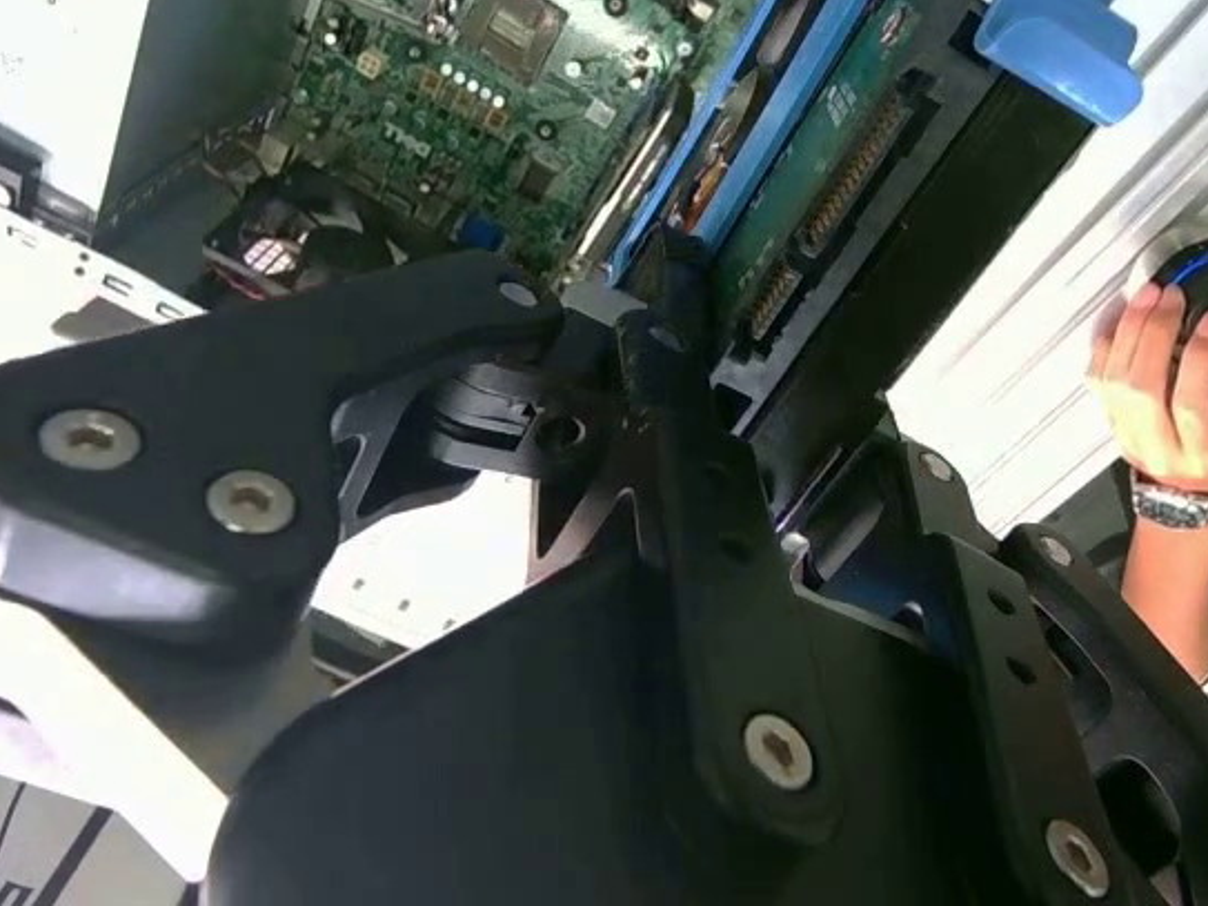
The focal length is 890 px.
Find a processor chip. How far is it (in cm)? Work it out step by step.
Location: (515, 25)
Edges: (474, 2), (549, 49)
Apparent size = √((549 - 474)² + (49 - 2)²) = 89 px
Physical size ≈ 4.2 cm
Distance = focal length × physical size / apparent size = 890 × 4.2 / 89 = 42.0 cm
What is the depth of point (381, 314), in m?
0.093
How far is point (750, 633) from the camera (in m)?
0.073
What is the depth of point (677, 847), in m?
0.061
